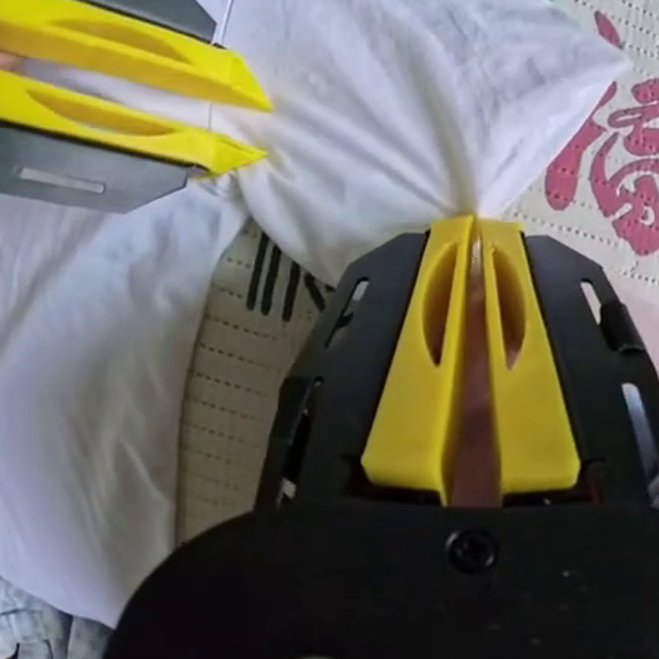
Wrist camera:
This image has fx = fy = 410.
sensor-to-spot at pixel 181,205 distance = 19 centimetres
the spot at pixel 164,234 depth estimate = 19 centimetres
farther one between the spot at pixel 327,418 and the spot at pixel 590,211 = the spot at pixel 590,211
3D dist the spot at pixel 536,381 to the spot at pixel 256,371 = 16 centimetres
